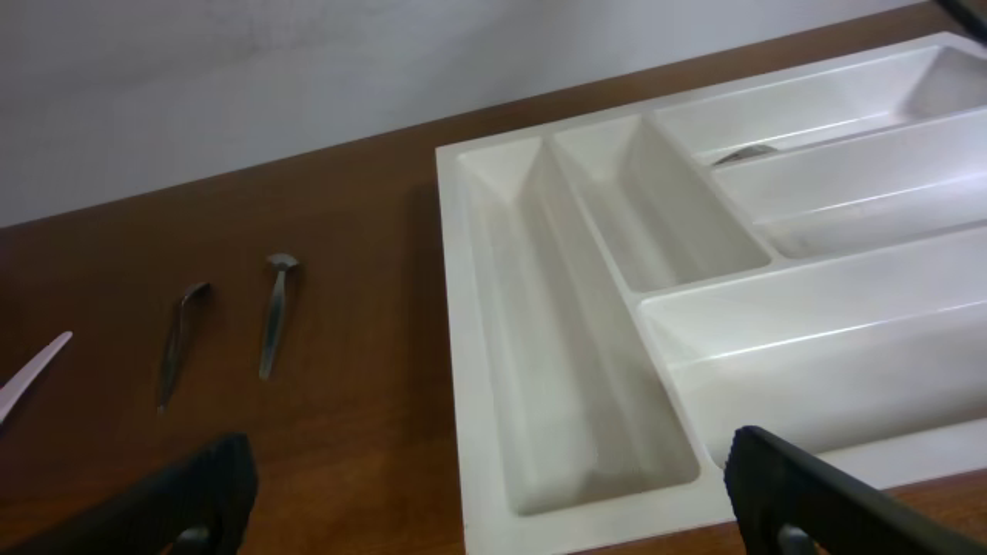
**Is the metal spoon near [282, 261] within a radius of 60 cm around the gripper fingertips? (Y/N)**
Y

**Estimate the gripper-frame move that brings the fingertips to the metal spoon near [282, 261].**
left 18.2 cm, down 10.2 cm, forward 31.7 cm

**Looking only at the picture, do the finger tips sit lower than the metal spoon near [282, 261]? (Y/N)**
Y

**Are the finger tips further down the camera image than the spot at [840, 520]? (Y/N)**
N

